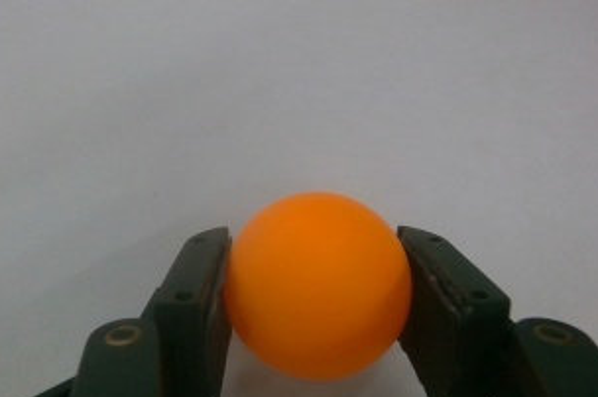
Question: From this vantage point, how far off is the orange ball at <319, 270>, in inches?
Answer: 3.0 inches

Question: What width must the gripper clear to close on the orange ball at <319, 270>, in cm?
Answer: 3.6 centimeters

